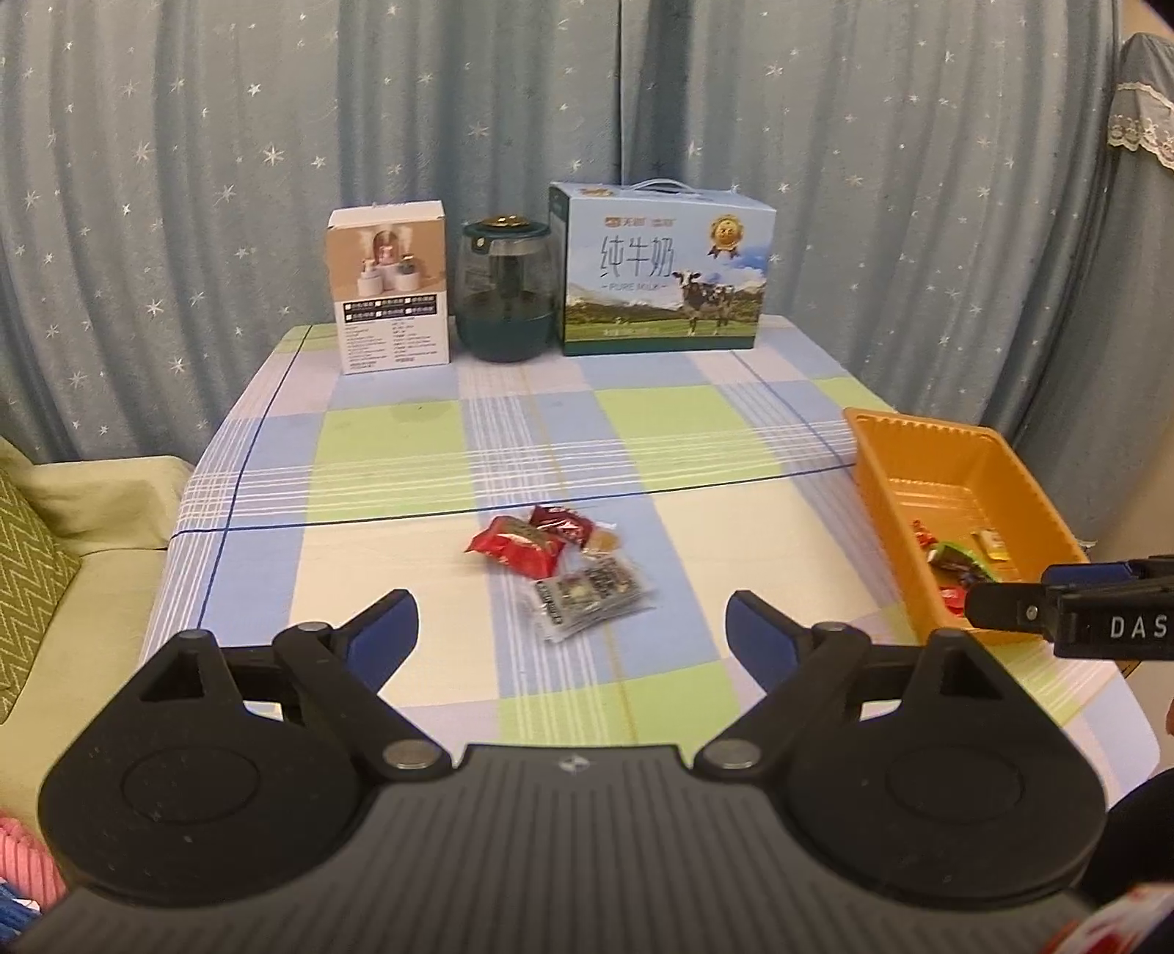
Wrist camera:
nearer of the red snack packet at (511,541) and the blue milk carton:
red snack packet
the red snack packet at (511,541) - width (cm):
3.3
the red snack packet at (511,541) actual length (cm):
5.8
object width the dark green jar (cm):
11.2
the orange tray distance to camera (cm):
49.5
